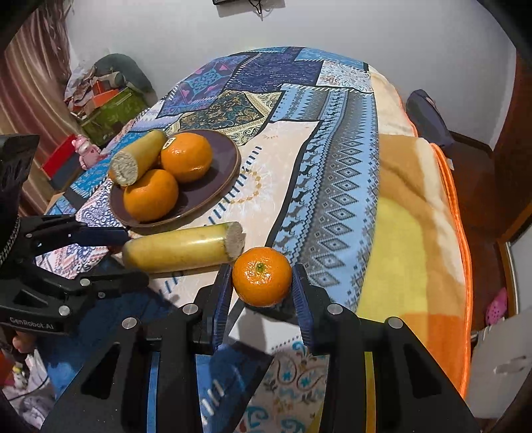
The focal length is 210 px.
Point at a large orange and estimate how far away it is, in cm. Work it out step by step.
Location: (261, 272)
Edge pixels: (232, 276), (291, 276)
Size in the image = 291 - 232 = 59 px
True size: about 3.2 cm
Distance = focal length * true size / size in the image = 210 * 3.2 / 59 = 11.4 cm
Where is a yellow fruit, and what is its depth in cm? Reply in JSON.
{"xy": [150, 197], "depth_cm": 18.3}
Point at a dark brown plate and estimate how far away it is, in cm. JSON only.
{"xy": [196, 194], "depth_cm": 23.7}
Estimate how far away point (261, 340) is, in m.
0.130
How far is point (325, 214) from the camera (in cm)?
17.2
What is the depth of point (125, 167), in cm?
16.4
